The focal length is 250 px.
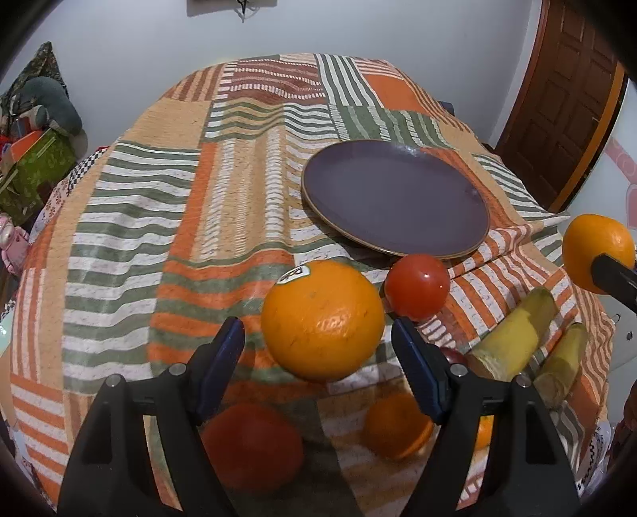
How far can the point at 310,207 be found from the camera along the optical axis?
22.0 centimetres

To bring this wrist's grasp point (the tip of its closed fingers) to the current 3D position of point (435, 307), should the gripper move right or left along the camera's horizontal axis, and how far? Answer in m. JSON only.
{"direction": "right", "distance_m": 0.076}

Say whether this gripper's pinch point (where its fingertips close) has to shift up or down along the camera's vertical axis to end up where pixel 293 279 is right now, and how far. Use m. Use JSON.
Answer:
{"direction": "up", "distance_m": 0.023}

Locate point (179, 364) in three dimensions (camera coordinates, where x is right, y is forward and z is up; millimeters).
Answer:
(-49, 70, -38)

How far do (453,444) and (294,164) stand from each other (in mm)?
268

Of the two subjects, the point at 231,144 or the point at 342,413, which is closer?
the point at 342,413

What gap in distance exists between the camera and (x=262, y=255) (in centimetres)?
17.4

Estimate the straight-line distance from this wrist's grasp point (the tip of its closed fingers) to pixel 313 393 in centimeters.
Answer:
4.5

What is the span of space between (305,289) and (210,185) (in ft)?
0.640

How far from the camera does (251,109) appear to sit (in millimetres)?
318

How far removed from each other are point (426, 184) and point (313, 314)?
8.51 inches

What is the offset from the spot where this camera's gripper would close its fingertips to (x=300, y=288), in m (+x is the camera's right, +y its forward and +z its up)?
(-0.009, -0.011, 0.019)

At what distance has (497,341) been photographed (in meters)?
0.117

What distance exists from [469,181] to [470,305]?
0.526 ft

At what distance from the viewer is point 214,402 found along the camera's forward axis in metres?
0.065

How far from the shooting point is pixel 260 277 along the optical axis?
16.6 centimetres

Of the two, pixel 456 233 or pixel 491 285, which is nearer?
pixel 491 285

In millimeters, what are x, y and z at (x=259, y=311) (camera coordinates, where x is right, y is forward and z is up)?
(-39, 153, -36)

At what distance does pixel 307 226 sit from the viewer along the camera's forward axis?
0.669 ft

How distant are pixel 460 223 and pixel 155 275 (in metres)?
0.274

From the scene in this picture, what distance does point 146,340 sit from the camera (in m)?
0.122

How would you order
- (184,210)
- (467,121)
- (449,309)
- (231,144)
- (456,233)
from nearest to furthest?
(449,309)
(456,233)
(184,210)
(231,144)
(467,121)

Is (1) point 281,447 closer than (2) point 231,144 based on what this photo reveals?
Yes

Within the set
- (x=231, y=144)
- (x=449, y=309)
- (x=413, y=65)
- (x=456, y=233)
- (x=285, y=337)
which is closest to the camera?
(x=285, y=337)

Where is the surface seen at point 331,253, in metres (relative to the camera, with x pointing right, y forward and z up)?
(0.009, 0.186, 0.003)

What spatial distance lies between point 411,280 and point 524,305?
105 mm

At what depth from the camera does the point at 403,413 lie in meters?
0.098
